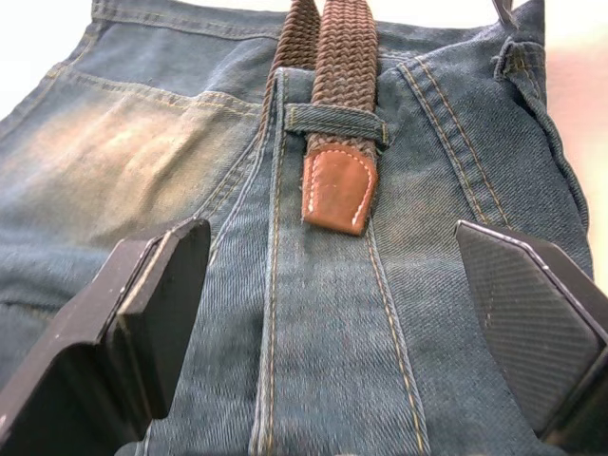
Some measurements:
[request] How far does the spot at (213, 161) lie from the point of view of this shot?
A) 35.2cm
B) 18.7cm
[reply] B
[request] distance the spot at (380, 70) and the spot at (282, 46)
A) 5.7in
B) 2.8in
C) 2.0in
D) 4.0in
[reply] C
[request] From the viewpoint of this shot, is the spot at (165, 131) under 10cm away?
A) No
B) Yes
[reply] A
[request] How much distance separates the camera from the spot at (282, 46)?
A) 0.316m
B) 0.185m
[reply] B
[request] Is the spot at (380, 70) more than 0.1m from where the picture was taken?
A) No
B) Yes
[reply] B
